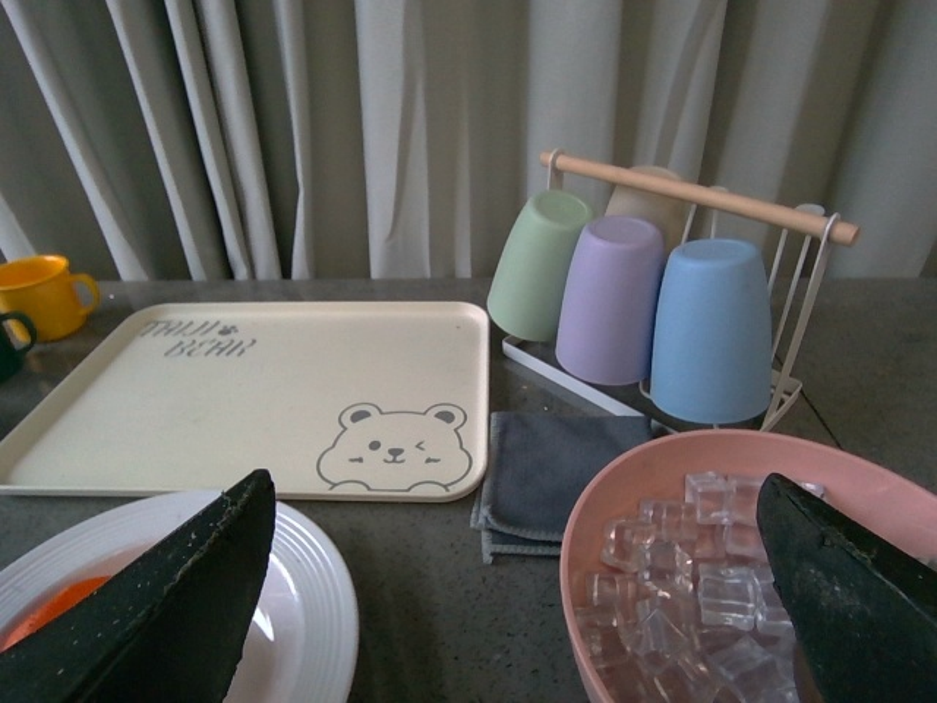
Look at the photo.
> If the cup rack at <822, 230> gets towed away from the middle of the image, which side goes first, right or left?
right
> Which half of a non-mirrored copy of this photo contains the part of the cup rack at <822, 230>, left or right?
right
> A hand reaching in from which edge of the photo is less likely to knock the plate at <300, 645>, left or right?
right
